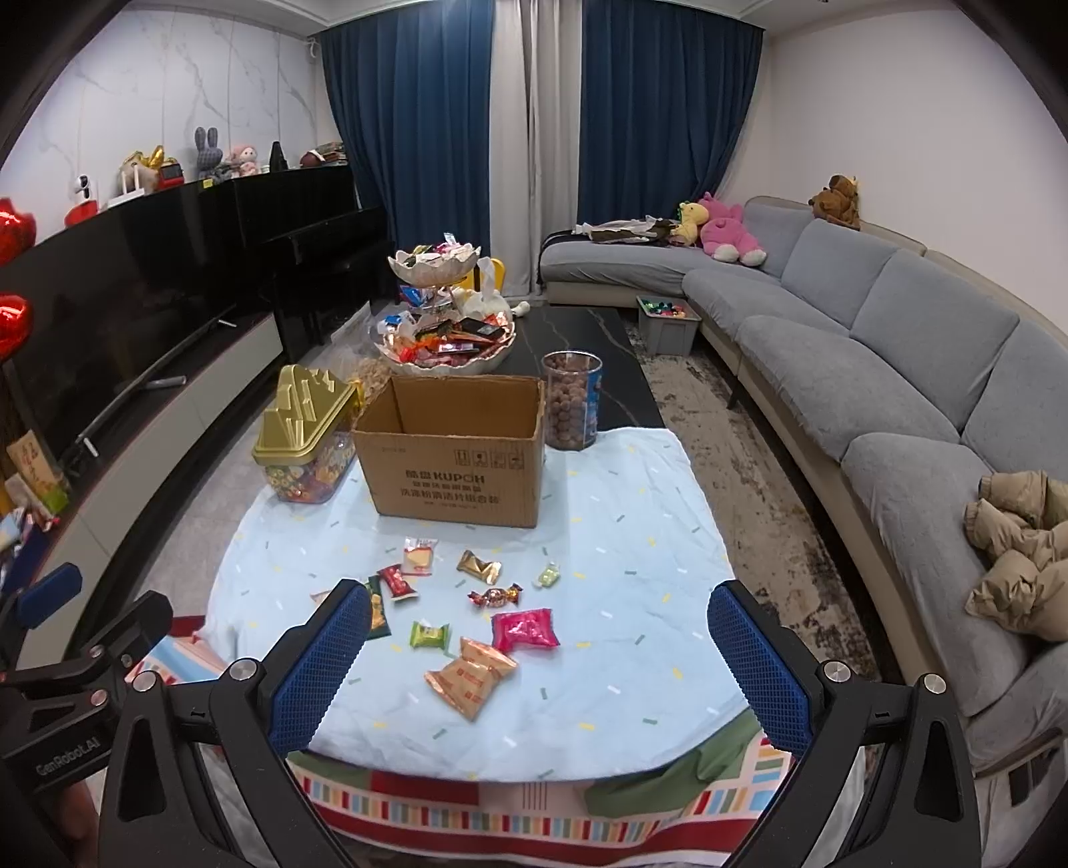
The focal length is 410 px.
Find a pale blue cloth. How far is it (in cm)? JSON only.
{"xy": [635, 521], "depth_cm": 56.6}
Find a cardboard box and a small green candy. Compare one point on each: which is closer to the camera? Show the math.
Cardboard box: pixel (456, 444), depth ≈ 47.0 cm
Small green candy: pixel (428, 634), depth ≈ 41.6 cm
Compare the depths: 41.6 < 47.0
Closer to the camera: small green candy
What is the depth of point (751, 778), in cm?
28.6
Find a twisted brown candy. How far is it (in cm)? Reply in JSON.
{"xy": [495, 595], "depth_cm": 45.7}
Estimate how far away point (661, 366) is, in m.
1.82
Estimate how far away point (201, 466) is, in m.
1.22
